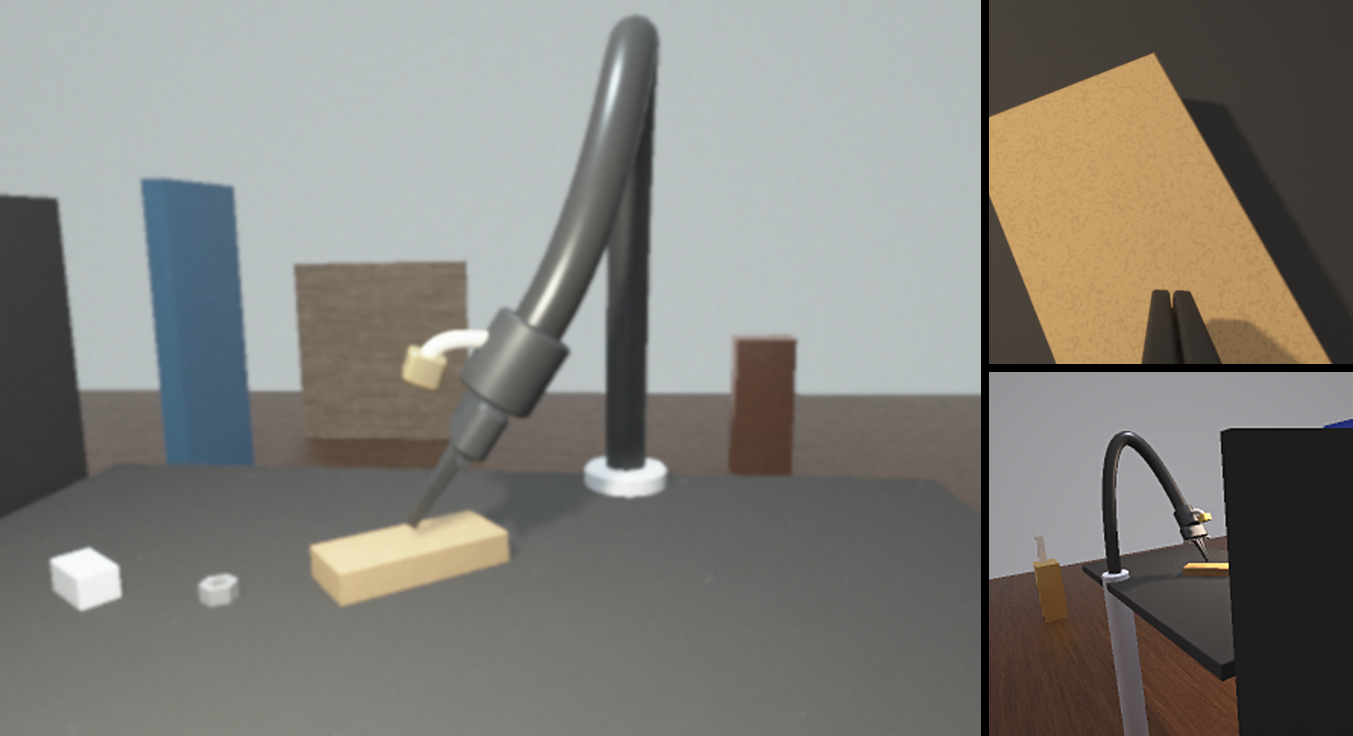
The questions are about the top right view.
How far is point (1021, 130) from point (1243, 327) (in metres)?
0.087

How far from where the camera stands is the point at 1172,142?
5.95 inches

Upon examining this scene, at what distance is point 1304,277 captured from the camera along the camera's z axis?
0.558 feet

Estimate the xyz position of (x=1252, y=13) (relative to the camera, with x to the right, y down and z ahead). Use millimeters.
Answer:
(34, -70, 206)

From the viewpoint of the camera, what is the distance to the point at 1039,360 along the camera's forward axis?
151 millimetres

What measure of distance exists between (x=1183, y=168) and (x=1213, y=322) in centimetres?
4.5

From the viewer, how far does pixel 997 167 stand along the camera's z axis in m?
0.142

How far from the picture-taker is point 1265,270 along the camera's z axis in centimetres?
14.1

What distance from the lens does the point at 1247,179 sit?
0.180 meters

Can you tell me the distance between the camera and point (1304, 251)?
0.173 meters

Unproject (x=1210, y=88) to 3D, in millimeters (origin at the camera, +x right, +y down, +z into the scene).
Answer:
(15, -36, 191)

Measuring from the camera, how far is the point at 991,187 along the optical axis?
0.140 metres

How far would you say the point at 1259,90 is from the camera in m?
0.193

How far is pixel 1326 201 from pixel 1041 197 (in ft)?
0.333

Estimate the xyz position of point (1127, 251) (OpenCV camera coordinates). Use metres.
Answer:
(-0.013, 0.020, 0.138)
